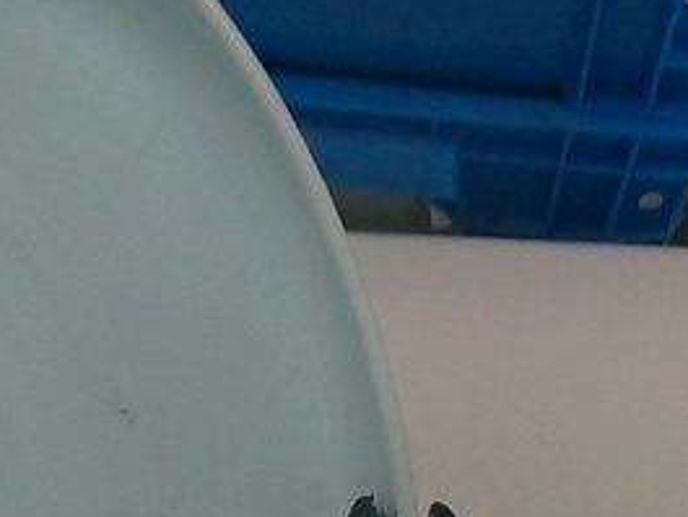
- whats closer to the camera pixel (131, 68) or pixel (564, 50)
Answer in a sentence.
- Pixel (131, 68) is in front.
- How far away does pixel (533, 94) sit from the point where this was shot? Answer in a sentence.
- That's 413 mm.
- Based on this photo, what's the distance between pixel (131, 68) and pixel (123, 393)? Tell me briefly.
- 36 mm
